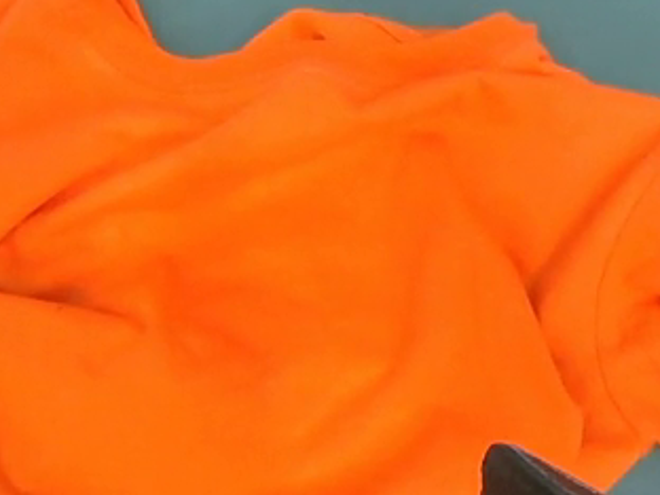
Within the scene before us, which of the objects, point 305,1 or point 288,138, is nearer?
point 288,138

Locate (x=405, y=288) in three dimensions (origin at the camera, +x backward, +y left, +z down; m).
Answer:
(-0.322, -0.028, 0.016)

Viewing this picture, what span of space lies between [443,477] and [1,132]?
216 millimetres

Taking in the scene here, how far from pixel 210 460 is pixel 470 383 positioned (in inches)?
3.99

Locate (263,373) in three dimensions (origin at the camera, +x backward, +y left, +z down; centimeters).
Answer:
(-30.9, 2.5, 4.7)

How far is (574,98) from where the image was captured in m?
0.332

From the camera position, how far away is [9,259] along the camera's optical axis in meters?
0.311

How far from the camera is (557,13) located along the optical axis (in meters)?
0.363

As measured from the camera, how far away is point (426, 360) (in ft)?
1.030

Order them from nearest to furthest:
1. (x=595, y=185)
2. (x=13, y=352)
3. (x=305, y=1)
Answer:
(x=13, y=352) < (x=595, y=185) < (x=305, y=1)

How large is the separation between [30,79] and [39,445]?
146mm

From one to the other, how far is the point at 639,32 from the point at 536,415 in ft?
0.541

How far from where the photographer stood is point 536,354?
318mm

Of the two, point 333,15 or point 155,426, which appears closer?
point 155,426

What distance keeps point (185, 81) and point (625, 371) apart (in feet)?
0.671

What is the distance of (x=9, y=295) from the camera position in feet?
0.990

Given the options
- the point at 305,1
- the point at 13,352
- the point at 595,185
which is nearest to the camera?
the point at 13,352

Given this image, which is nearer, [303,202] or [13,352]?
[13,352]

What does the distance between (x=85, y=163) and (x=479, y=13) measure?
0.172 metres

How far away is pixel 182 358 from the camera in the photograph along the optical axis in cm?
30.7

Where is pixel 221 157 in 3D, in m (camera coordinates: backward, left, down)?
(-0.322, 0.042, -0.034)

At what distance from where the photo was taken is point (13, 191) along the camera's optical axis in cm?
30.8

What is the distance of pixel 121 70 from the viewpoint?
0.336 metres
